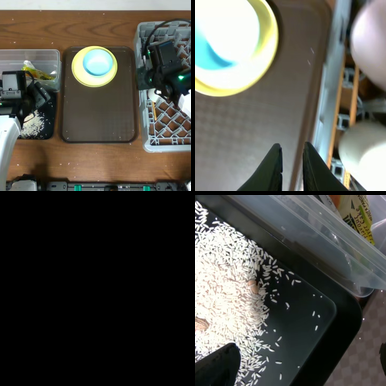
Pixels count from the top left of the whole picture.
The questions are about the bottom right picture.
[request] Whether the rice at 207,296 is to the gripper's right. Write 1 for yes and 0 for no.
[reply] 0
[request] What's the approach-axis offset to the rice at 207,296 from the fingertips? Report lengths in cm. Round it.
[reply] 8 cm
